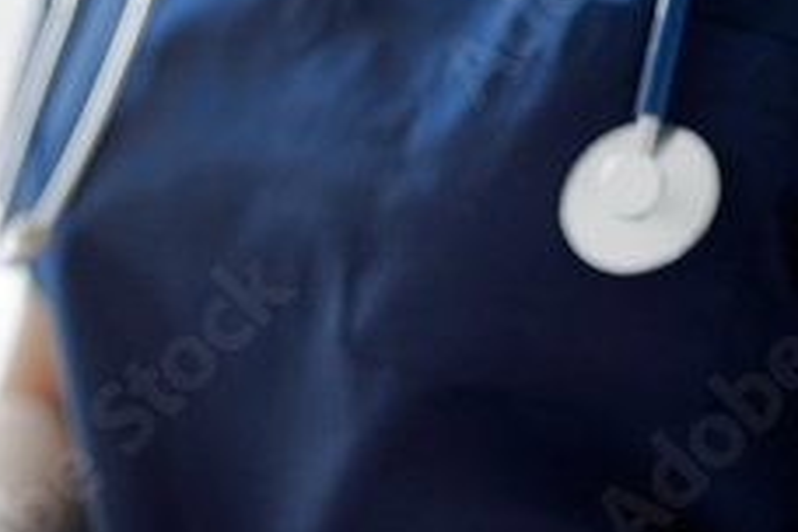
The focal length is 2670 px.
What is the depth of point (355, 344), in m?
0.77
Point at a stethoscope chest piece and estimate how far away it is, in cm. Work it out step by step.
Pixel: (642, 197)
Endpoints: (572, 250), (708, 145)
Size in the image = √((708 - 572)² + (250 - 145)²) = 172 px
Actual size ≈ 4.7 cm
Distance from the camera = focal length × actual size / size in the image = 2670 × 4.7 / 172 = 73.0 cm
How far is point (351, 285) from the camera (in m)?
0.77
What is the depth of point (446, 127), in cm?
76.8
